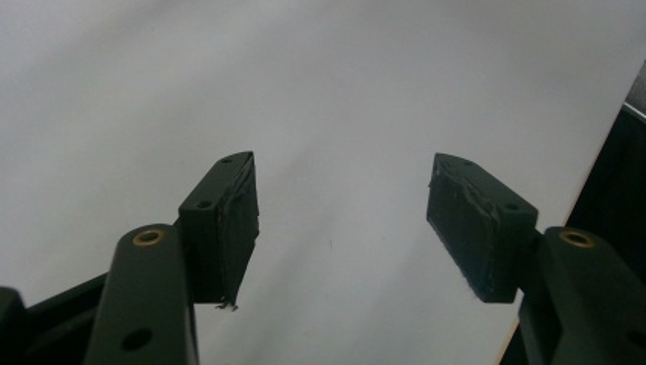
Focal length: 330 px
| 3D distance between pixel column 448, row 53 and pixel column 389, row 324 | 19 centimetres |
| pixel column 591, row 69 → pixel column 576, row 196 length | 12 centimetres |
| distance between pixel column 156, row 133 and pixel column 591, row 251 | 19 centimetres |
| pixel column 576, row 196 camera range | 21 centimetres |
